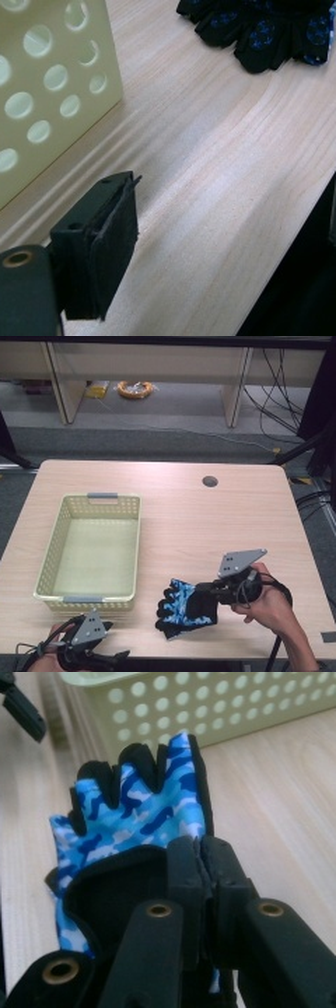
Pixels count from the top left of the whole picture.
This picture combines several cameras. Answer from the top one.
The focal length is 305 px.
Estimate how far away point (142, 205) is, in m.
0.123
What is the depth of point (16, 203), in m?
0.120
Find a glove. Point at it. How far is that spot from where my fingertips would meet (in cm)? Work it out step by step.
Where the fingertips would meet: pixel (237, 188), depth ≈ 11.4 cm
Glove: pixel (265, 27), depth ≈ 16.4 cm
Ahead = object depth − fingertip depth = 16.4 − 11.4 = 5.0 cm
Right of the fingertips ≈ 1.9 cm
Down from the fingertips ≈ -8.4 cm
Distance = √(ahead² + right² + down²) = √(5.0² + 1.9² + (-8.4)²) = 10.0 cm
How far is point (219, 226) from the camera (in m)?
0.122
